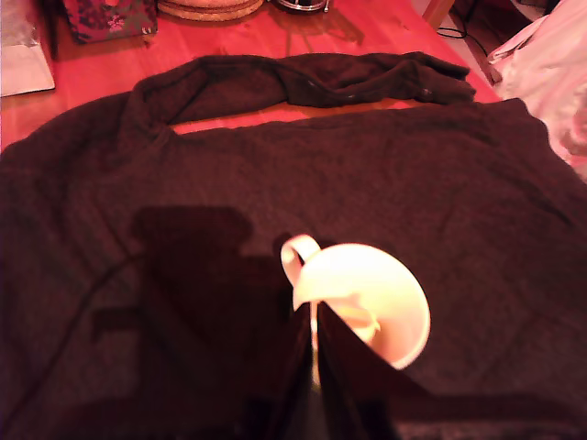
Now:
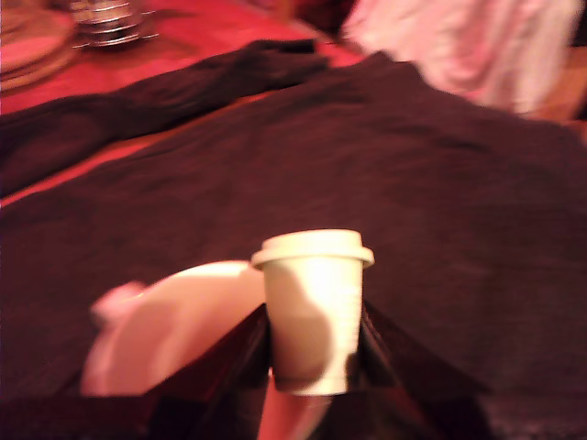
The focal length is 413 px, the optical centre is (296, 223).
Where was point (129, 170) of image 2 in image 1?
[293, 134]
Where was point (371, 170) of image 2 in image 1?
[474, 204]
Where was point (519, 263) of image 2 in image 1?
[557, 319]
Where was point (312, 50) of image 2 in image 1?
[461, 77]
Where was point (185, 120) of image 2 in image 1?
[342, 105]
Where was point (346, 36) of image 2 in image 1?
[492, 61]
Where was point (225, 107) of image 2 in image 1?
[374, 104]
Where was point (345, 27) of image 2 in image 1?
[494, 54]
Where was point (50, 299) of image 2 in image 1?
[229, 213]
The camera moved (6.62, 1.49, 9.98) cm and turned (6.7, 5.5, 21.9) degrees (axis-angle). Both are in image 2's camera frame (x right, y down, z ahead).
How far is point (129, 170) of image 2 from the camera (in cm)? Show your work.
In image 1: (293, 134)
Lens distortion: small
Corrected for the turn = (293, 134) rotated by (-6.7, -5.5, -21.9) degrees = (231, 197)
Shift in x = 231 − 129 = 102 px
Pixels from centre = 231 − 296 = -65 px
Depth = (focal length × move right − pixels from centre × move ahead) / shift = (413 × 6.62 − (-65) × 9.98) / 102 = (2734.06 − (-648.7)) / 102 = 3382.76 / 102 = 33.2 cm
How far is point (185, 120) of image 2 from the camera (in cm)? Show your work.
In image 1: (342, 105)
Lens distortion: small
Corrected for the turn = (342, 105) rotated by (-6.7, -5.5, -21.9) degrees = (265, 154)
Shift in x = 265 − 185 = 80 px
Pixels from centre = 265 − 296 = -31 px
Depth = (focal length × move right − pixels from centre × move ahead) / shift = (413 × 6.62 − (-31) × 9.98) / 80 = (2734.06 − (-309.38)) / 80 = 3043.44 / 80 = 38.0 cm
